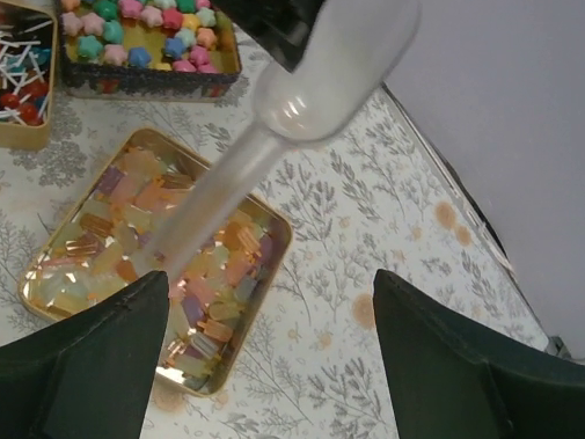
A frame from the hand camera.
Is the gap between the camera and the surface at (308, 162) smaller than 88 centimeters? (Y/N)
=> Y.
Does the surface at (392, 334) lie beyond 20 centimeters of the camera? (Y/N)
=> N.
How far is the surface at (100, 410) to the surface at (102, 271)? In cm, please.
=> 33 centimeters.
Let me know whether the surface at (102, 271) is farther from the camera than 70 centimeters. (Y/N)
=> N.
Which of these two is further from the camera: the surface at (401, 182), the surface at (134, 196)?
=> The surface at (401, 182).
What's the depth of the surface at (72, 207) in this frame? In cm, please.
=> 39 centimeters.
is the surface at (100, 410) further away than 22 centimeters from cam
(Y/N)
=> N.
